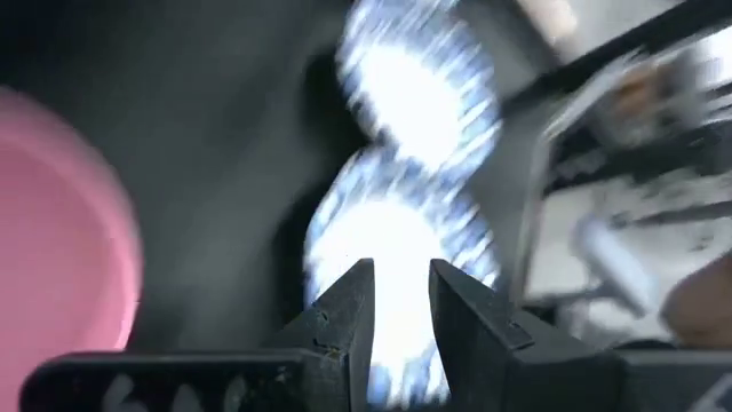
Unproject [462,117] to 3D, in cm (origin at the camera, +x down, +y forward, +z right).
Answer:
(-10.0, 39.8, 10.0)

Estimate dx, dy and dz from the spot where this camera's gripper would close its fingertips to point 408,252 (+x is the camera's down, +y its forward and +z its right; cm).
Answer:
(2.0, 23.1, 2.6)

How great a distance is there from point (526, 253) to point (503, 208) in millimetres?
65

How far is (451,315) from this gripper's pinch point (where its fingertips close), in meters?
0.03

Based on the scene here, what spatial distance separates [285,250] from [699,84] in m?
3.47

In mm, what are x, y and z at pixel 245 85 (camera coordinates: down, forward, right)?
(-94, 279, -94)

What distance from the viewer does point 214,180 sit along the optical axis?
25.2 cm

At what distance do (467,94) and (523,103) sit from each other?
0.18 meters

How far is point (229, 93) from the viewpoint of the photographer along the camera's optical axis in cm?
27.0

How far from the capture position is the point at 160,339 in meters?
0.22

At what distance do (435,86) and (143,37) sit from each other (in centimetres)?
27.5

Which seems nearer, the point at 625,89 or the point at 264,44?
the point at 264,44

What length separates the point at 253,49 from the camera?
0.946 ft

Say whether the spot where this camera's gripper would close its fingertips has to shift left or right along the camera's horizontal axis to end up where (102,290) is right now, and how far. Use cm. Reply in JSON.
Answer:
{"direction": "left", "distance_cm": 12.4}

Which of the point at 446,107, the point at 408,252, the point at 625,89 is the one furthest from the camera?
the point at 625,89

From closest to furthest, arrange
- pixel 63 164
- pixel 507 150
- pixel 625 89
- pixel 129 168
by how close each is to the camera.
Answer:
pixel 63 164, pixel 129 168, pixel 507 150, pixel 625 89

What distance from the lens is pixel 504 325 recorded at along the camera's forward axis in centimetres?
6.6

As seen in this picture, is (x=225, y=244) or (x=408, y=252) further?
(x=408, y=252)

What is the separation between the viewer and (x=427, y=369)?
28.7 cm

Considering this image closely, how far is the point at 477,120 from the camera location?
390mm

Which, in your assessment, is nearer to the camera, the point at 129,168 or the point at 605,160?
the point at 129,168

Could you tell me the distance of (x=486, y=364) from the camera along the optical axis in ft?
0.22

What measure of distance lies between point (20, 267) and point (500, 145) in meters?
0.46

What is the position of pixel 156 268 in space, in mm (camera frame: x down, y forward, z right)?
(35, 222, -129)

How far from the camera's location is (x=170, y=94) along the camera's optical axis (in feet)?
0.81

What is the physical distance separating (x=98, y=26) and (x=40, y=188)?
128 mm

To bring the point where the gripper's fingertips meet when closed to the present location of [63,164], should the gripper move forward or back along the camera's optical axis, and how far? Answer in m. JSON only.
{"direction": "forward", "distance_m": 0.040}
